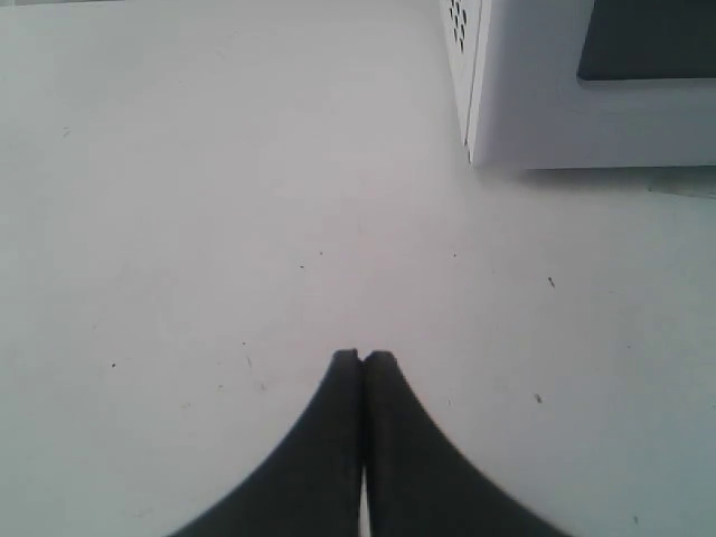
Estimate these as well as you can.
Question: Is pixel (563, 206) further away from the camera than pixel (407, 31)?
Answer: No

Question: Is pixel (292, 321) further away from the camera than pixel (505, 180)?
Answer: No

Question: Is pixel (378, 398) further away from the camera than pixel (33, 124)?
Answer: No

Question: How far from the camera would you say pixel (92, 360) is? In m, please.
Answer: 0.285

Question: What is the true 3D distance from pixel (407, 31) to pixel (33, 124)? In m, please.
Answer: 0.360

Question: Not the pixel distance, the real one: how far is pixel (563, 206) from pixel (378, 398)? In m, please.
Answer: 0.304

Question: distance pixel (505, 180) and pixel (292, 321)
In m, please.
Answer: 0.184

